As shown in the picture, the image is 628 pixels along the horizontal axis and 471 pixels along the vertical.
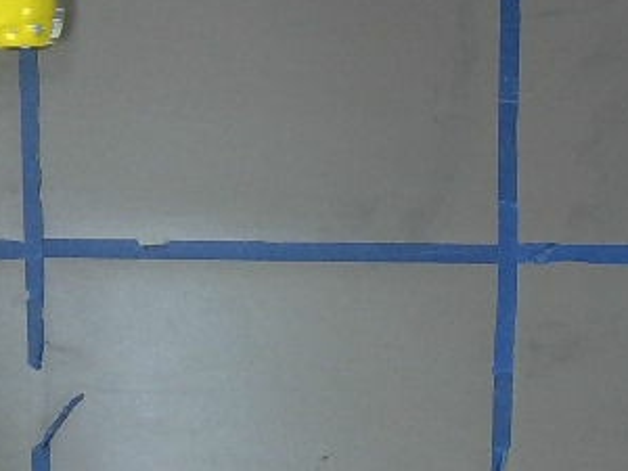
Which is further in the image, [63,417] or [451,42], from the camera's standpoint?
[63,417]

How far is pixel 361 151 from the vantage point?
500mm

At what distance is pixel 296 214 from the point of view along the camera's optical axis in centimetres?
50.7

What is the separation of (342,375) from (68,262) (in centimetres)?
15.5

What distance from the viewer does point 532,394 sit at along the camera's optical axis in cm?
49.7

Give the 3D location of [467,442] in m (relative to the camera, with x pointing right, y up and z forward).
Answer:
(0.081, -0.109, 0.504)

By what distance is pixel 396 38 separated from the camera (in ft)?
1.61

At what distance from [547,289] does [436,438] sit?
0.10 metres

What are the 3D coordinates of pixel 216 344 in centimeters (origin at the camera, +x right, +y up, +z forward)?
(-5.1, -5.7, 52.0)

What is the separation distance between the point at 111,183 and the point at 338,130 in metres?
0.12

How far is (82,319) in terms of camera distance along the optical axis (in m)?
0.53

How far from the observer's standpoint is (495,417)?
19.72 inches

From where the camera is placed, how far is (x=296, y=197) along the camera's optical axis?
507 mm

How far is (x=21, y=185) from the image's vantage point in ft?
1.73

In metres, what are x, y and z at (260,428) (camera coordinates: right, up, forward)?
(-0.028, -0.102, 0.520)

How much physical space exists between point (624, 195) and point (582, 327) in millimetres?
71

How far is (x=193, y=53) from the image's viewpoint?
20.02 inches

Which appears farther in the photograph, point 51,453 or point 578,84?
point 51,453

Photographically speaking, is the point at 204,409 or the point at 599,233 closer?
the point at 599,233

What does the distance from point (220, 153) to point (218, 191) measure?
0.76 inches

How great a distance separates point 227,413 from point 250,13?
0.21m
